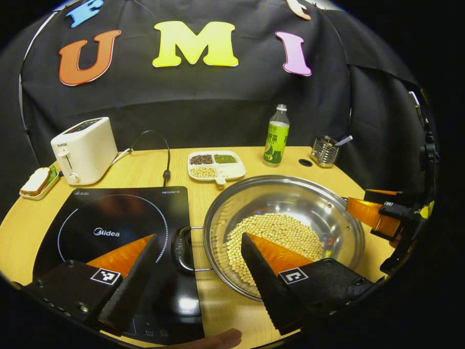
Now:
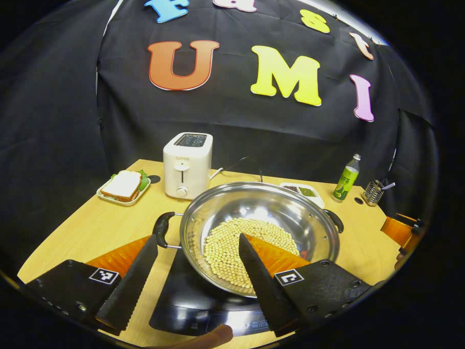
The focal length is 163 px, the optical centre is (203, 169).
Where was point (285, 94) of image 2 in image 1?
[192, 61]
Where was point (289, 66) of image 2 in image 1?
[196, 33]
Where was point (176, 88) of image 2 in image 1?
[82, 81]
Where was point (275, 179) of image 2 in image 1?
[187, 150]
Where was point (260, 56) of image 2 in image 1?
[162, 31]
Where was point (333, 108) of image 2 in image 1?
[255, 66]
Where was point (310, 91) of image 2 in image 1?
[222, 53]
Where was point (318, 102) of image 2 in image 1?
[234, 62]
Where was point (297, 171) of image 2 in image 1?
[224, 138]
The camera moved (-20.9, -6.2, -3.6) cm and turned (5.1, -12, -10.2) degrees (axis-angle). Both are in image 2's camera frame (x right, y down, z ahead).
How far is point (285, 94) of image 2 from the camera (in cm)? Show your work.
Match in image 1: (192, 61)
Lens distortion: too large to triangulate
Depth by eye ≈ 57.6 cm
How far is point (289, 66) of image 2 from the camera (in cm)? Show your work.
Match in image 1: (196, 33)
Lens distortion: too large to triangulate
Depth by eye ≈ 50.2 cm
